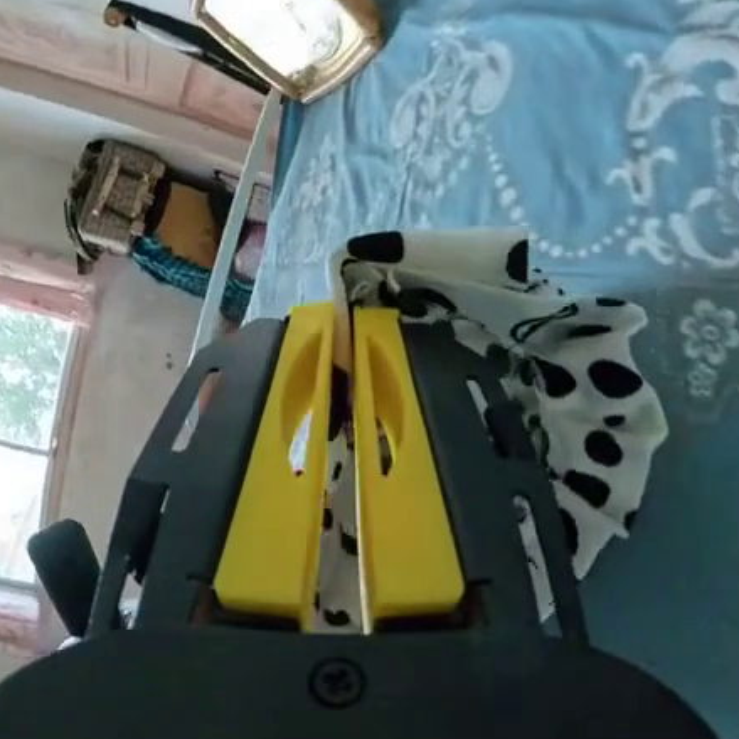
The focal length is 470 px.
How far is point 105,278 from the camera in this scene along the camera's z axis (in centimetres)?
312.8

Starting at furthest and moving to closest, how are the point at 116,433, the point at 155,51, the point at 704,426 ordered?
the point at 116,433 → the point at 155,51 → the point at 704,426

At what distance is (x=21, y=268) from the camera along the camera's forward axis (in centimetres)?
276.7

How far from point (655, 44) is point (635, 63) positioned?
0.026 meters

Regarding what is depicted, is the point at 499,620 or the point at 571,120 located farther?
the point at 571,120

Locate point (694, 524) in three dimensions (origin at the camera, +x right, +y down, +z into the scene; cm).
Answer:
(20.6, 10.2, 25.3)

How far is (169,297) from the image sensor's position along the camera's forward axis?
11.126 feet

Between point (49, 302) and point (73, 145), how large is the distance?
1.160 metres

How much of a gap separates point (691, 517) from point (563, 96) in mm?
396

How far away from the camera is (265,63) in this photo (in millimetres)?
1035

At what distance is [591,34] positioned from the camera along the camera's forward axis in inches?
14.38

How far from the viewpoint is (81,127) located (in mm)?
2110

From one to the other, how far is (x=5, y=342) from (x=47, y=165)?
142.5 cm

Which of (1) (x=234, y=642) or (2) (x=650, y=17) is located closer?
(1) (x=234, y=642)

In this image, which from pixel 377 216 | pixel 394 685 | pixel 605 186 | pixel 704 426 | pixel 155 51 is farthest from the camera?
pixel 155 51

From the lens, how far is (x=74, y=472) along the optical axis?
331.5 cm

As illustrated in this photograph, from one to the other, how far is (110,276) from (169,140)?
1456mm

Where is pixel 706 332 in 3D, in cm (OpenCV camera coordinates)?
(22.4, -1.9, 26.7)

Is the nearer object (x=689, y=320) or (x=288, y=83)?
(x=689, y=320)

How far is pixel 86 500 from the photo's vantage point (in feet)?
11.112

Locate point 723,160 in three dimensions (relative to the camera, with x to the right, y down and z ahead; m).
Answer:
(0.259, -0.141, 0.263)

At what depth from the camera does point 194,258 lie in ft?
8.875

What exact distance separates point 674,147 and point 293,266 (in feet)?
2.592
